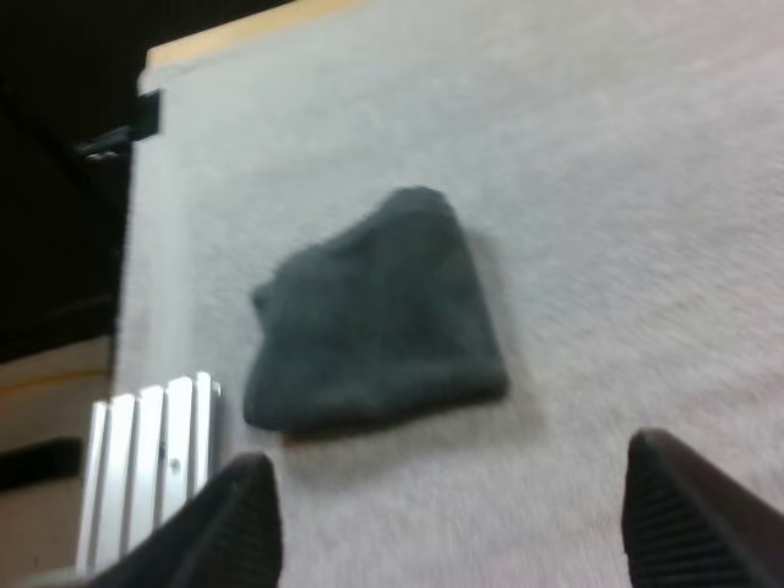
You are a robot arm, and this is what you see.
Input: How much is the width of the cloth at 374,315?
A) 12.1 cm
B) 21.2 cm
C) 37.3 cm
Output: A
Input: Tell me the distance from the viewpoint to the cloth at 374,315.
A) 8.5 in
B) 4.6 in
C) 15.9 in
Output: C
